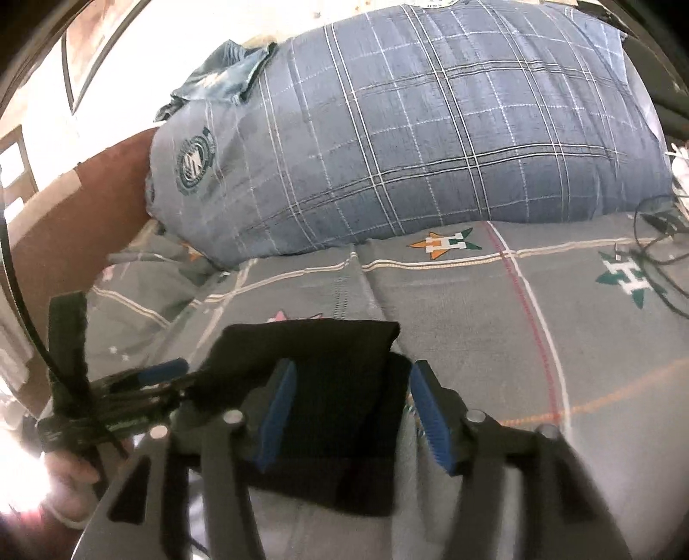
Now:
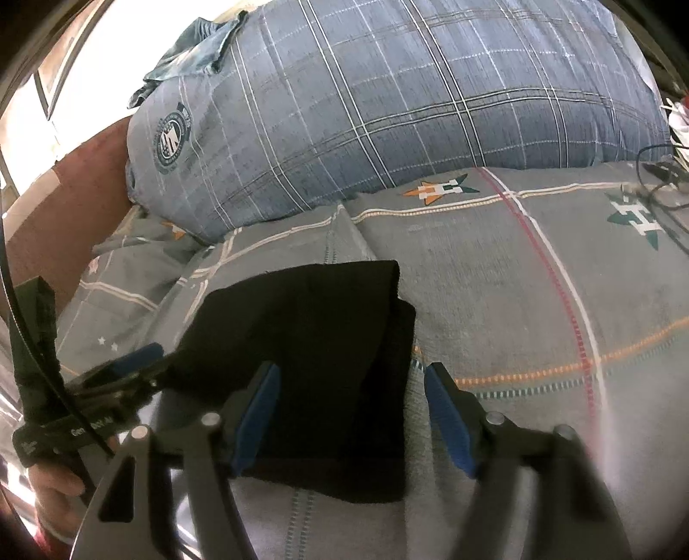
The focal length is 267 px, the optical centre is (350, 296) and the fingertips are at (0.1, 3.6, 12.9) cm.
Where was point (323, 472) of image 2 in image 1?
[326, 490]
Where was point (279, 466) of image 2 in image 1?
[287, 481]
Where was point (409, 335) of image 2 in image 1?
[404, 386]
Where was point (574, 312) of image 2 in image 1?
[551, 369]
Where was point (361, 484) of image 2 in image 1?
[356, 502]
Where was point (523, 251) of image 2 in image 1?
[513, 312]
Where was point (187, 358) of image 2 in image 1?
[210, 378]
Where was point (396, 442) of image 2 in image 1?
[388, 470]
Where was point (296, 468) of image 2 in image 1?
[304, 485]
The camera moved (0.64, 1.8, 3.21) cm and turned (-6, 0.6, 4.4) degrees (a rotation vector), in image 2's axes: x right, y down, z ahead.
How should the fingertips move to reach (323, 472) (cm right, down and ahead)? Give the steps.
In image 1: (326, 490)
Lens distortion: too large to triangulate
Depth ≈ 11.9 cm
Right of the camera ≈ -1.4 cm
Down from the camera ≈ 9.4 cm
Offset = (right, down, depth) - fingertips = (-1.4, 9.4, 11.9) - (0.1, 3.6, 12.9) = (-1.5, 5.8, -1.0) cm
Between the fingers? no
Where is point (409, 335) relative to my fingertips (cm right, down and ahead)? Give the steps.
In image 1: (404, 386)
Lens distortion: too large to triangulate
Depth ≈ 17.0 cm
Right of the camera ≈ 3.9 cm
Down from the camera ≈ 2.6 cm
Offset = (right, down, depth) - fingertips = (3.9, 2.6, 17.0) - (0.1, 3.6, 12.9) = (3.8, -1.0, 4.1) cm
Between the fingers? no
